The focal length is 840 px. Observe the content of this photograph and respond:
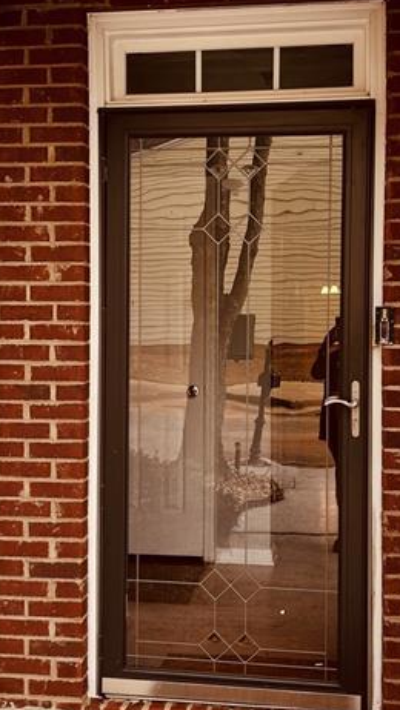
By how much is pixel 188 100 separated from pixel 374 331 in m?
1.09

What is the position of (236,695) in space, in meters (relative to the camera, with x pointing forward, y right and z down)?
(3.17, 0.14, 1.27)

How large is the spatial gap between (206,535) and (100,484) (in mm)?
447

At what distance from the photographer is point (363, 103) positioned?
2.97 m

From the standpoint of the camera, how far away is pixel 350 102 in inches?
117

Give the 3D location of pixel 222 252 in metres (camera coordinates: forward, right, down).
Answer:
(3.11, 0.08, -0.38)

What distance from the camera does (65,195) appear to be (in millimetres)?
3089

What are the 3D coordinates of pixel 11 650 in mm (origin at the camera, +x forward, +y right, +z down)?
(3193, -709, 1114)

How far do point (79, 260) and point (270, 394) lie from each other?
2.83ft

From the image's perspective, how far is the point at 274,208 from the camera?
121 inches

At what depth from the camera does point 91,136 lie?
313 cm

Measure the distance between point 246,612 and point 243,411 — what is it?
2.50 feet

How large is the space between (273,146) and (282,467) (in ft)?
3.91

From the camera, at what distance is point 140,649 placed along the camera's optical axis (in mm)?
3263

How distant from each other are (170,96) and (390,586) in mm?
1951

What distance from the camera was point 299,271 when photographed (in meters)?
3.07

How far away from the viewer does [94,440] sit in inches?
126

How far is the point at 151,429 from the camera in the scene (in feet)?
10.5
